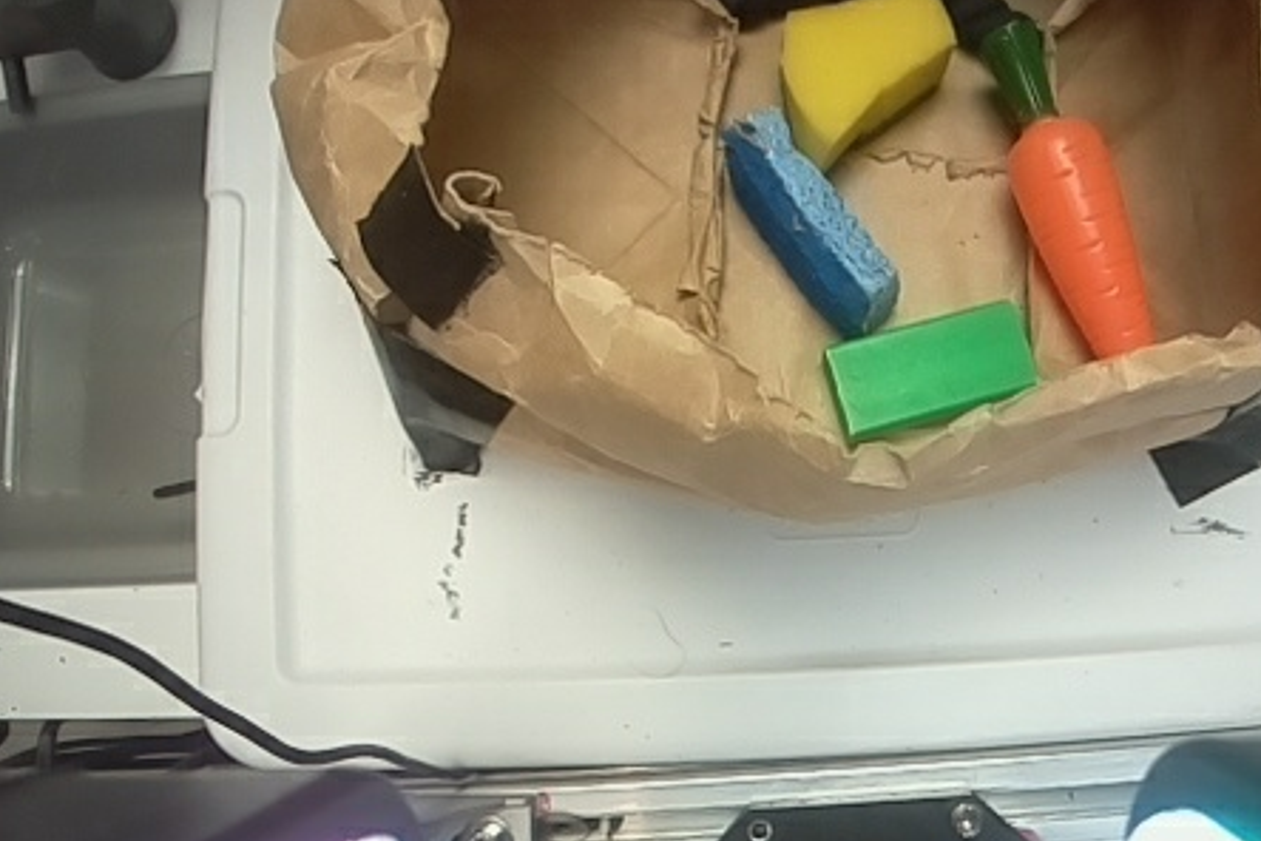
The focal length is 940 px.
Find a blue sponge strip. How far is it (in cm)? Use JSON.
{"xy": [827, 251], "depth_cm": 27.4}
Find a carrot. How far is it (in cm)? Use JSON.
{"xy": [1060, 166], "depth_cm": 26.9}
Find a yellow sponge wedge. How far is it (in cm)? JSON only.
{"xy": [864, 58], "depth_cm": 27.6}
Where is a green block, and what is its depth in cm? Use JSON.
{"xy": [935, 370], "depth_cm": 28.3}
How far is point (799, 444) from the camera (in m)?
0.163
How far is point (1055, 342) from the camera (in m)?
0.288
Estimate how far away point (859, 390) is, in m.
0.283
